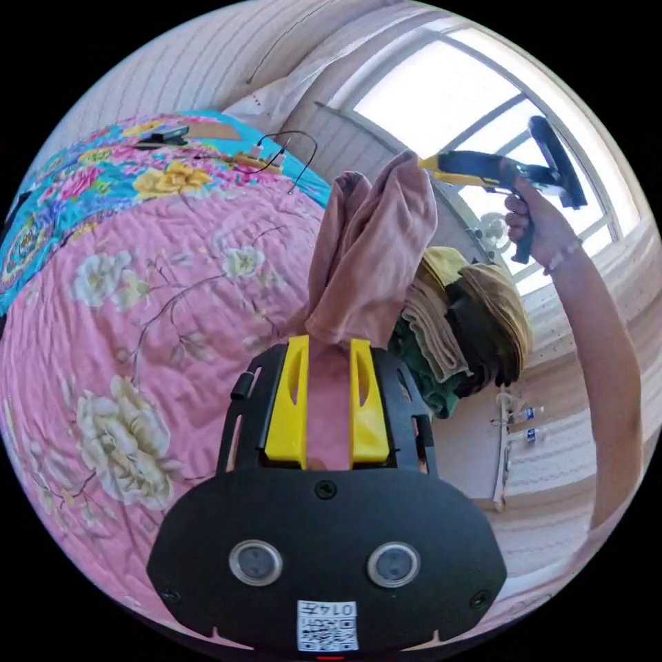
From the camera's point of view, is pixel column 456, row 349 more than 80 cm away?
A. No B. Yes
A
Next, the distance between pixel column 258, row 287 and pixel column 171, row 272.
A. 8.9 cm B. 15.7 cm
B
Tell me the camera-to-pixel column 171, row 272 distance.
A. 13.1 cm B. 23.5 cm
B
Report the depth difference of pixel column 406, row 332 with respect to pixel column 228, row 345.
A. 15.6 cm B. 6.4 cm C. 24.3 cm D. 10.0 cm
A
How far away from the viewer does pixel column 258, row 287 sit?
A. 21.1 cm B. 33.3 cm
B
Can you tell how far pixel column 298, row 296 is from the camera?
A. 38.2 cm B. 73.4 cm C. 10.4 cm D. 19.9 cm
A
